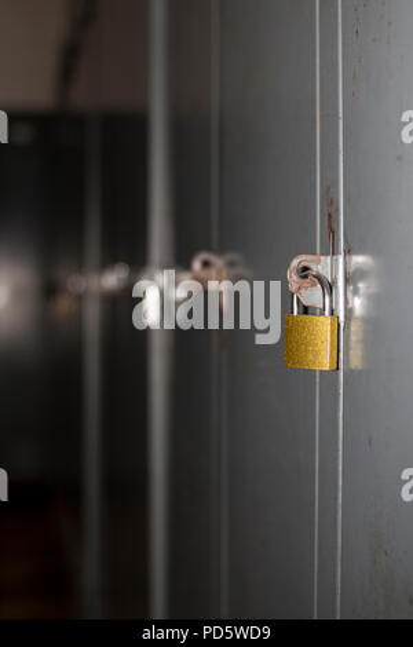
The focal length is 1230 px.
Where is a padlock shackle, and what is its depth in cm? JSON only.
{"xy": [324, 291], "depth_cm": 73.5}
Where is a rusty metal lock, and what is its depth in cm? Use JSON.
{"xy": [313, 335], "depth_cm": 73.9}
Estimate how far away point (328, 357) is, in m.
0.733
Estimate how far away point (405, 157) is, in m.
0.663
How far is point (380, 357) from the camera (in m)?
0.692
